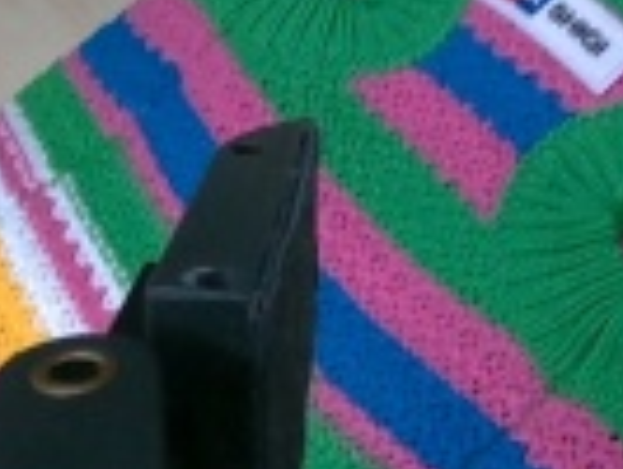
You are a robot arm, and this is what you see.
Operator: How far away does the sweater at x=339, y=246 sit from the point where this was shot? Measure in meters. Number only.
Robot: 0.200
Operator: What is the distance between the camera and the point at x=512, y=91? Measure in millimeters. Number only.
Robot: 202
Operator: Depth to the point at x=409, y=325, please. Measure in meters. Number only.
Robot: 0.190
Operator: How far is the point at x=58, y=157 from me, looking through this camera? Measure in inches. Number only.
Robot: 9.1
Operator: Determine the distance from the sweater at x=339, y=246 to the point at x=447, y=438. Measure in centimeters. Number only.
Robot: 4.3
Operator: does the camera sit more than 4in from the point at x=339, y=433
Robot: Yes.
